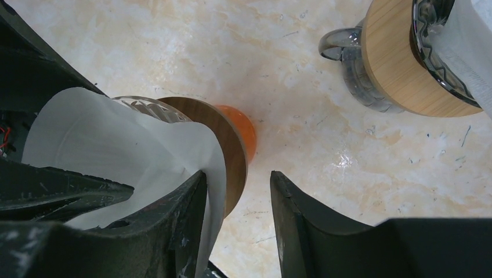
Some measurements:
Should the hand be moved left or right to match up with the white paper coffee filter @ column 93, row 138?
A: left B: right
A
